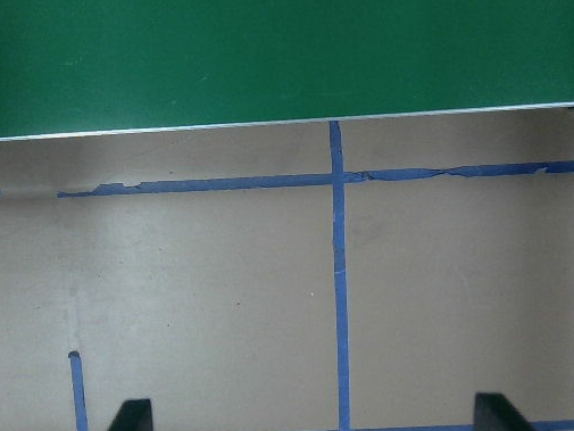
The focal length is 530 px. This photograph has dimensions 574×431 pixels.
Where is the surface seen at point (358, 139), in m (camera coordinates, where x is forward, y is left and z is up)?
(0.458, -0.062, 0.066)

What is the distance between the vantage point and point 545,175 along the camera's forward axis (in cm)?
46.3

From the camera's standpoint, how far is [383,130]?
0.46 m

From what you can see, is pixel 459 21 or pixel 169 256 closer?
pixel 459 21

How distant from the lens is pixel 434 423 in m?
0.49

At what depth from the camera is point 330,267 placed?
47.2cm

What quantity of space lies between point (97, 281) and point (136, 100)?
18.1 cm

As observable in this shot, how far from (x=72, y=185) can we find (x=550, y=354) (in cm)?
45.7

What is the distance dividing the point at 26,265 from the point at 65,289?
0.133 feet

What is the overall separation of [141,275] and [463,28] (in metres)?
0.33

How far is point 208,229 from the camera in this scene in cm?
46.7

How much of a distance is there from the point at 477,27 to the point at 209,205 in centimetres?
25.5

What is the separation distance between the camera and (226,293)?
47.5cm

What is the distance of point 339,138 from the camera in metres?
0.46

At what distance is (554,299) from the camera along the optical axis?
477 millimetres

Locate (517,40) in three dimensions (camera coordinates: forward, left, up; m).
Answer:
(0.379, -0.165, 0.125)

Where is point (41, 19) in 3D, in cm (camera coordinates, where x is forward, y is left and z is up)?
(37.7, 17.9, 14.3)

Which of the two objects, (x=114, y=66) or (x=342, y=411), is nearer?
(x=114, y=66)

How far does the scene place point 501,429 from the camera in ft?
0.42

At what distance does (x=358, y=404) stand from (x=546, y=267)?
209 millimetres
